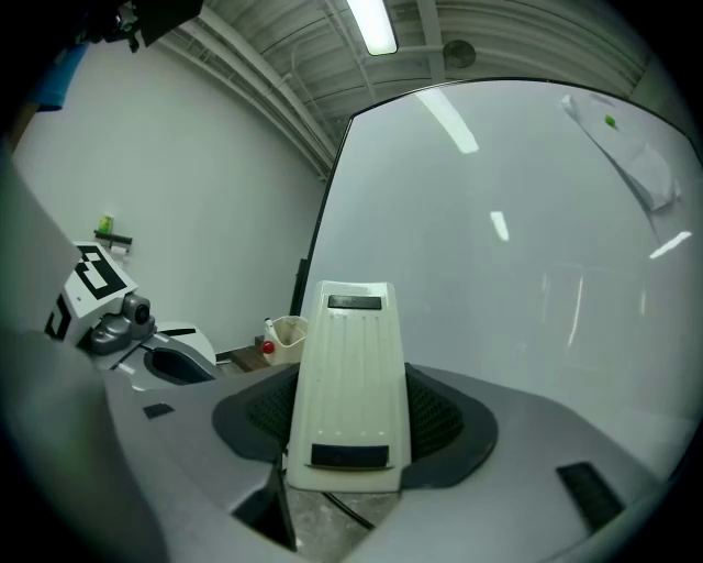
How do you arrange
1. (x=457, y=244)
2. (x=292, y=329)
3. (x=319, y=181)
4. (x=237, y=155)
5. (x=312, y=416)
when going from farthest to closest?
(x=319, y=181) → (x=237, y=155) → (x=292, y=329) → (x=457, y=244) → (x=312, y=416)

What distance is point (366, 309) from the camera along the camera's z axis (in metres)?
0.096

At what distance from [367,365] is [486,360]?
23.8 cm

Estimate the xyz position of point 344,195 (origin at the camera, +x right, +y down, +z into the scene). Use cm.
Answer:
(-2.3, -23.8, 42.8)

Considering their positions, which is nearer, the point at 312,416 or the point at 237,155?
the point at 312,416

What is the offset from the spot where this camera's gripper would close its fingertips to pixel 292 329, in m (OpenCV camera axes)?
(-0.149, 0.071, 0.304)

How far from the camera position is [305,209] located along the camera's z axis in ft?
7.325

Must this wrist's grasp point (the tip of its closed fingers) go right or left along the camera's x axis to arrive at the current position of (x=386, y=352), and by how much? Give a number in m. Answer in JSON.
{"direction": "right", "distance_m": 0.024}

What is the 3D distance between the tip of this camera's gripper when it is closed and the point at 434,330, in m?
0.204

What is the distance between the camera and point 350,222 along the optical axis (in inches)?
15.67

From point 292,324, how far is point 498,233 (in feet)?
1.567

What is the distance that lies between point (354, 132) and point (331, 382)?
0.668 meters

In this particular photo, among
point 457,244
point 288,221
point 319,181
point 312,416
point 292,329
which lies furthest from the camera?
point 319,181

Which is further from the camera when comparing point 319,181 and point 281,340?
point 319,181

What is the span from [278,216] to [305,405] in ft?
7.164

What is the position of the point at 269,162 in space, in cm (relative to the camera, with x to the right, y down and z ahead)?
(-94.3, -136.1, 153.9)

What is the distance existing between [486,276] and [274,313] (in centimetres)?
232.8

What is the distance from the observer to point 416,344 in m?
0.266

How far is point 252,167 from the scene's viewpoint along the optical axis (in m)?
1.389

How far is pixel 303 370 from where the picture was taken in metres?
0.075

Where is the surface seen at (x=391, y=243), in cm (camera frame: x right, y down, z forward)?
(7.8, -7.6, 32.2)

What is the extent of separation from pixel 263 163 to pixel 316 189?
0.950 m

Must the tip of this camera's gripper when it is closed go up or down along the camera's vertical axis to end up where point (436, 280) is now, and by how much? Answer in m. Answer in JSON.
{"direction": "up", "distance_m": 0.054}

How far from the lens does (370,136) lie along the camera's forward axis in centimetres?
40.0

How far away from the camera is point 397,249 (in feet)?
1.028

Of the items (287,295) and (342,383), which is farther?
(287,295)

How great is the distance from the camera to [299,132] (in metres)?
1.408
